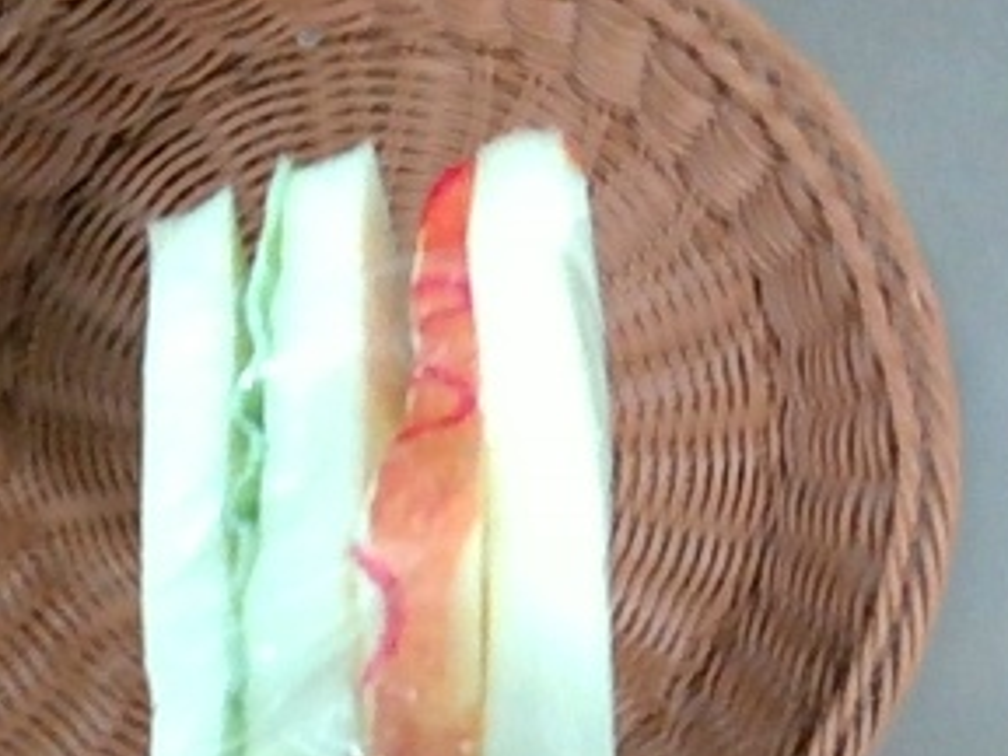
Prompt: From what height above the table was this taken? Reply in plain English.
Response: The camera is at 375 mm.

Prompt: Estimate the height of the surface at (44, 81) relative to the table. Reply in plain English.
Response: Its height is 40 mm.

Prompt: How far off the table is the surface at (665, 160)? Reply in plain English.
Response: Its height is 17 mm.

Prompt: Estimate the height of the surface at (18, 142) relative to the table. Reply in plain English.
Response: Its height is 32 mm.

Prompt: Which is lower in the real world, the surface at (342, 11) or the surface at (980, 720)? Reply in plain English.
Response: It's the surface at (980, 720).

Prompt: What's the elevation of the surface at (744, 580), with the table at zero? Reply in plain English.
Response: Its height is 16 mm.

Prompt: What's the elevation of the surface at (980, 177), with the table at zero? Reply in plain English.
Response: It's 0 mm up.

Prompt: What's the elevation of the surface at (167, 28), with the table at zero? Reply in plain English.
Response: Its height is 31 mm.

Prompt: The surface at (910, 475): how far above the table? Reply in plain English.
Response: Its height is 62 mm.

